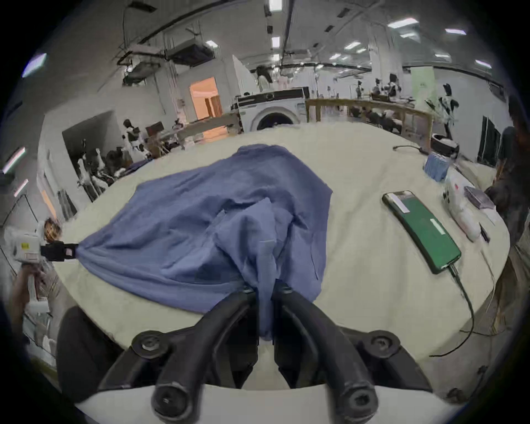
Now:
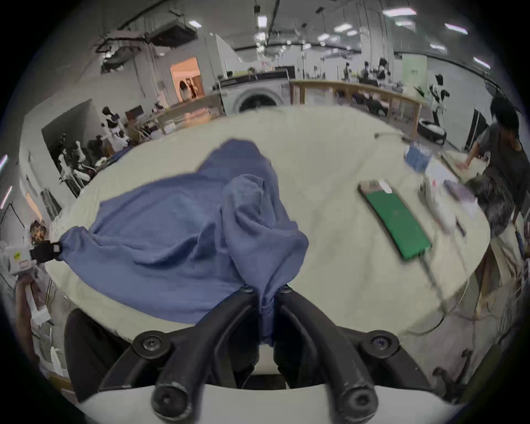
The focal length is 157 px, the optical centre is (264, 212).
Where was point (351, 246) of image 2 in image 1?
[381, 257]
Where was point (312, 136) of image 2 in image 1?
[331, 150]
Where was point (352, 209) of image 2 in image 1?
[378, 219]
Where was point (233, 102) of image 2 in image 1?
[251, 121]
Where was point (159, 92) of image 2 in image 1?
[179, 110]
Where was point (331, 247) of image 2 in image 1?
[360, 258]
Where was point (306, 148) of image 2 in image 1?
[327, 161]
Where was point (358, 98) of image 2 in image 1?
[372, 118]
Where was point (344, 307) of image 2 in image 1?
[376, 324]
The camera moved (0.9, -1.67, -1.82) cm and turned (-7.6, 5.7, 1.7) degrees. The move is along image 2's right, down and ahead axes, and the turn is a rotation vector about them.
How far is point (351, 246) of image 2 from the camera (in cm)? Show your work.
Match in image 1: (381, 257)
Lens distortion: too large to triangulate
Depth ≈ 18.5 cm
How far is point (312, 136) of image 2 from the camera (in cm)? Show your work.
Match in image 1: (331, 150)
Lens distortion: too large to triangulate
Depth ≈ 43.8 cm
